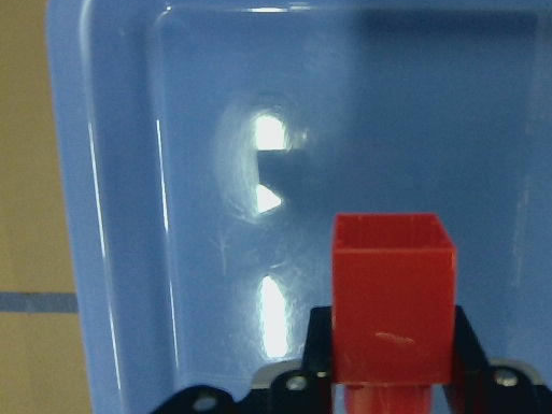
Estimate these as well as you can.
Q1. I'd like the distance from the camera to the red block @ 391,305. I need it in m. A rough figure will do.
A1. Around 0.12 metres

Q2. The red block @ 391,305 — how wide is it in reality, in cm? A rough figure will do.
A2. Around 3 centimetres

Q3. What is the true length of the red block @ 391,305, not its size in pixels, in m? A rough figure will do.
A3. Around 0.05 metres

